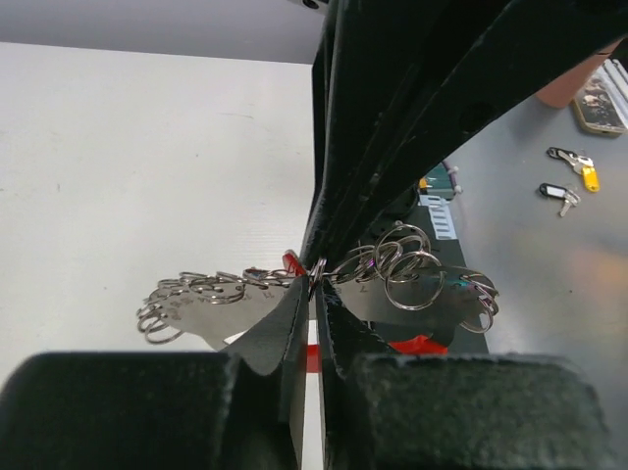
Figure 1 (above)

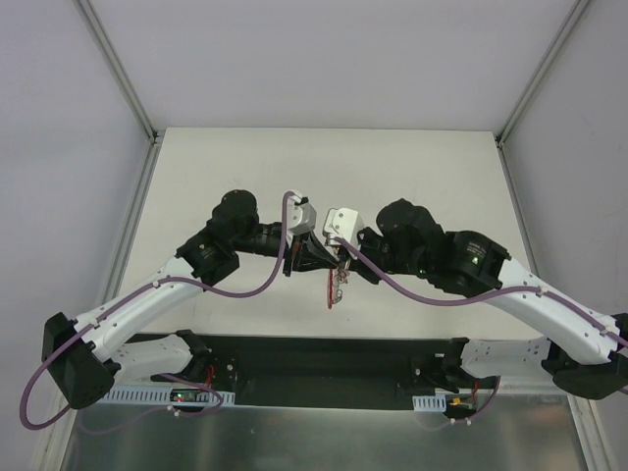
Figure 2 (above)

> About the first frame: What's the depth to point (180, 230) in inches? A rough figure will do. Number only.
18
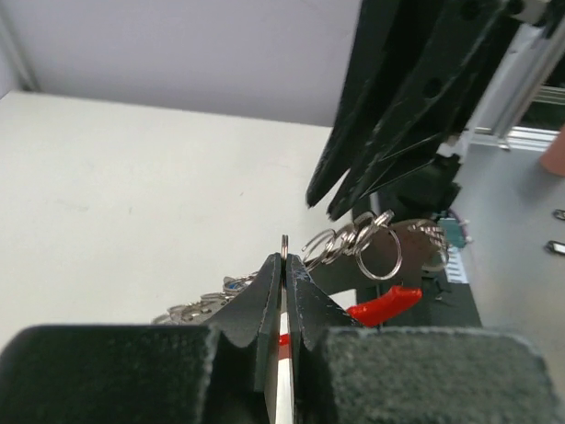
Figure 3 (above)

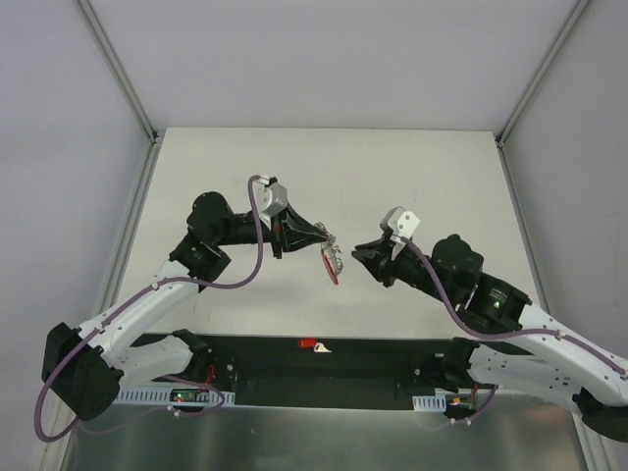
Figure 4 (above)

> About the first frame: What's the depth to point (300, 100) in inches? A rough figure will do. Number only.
24
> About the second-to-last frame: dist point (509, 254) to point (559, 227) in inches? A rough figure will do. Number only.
5
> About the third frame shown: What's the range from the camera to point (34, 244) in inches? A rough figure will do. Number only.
20
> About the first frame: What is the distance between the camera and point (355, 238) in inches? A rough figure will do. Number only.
5
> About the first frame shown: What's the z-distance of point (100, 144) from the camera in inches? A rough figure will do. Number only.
20
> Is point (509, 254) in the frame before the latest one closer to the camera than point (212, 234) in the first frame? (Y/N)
N
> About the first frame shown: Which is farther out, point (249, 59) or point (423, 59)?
point (249, 59)
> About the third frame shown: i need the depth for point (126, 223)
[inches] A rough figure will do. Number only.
21
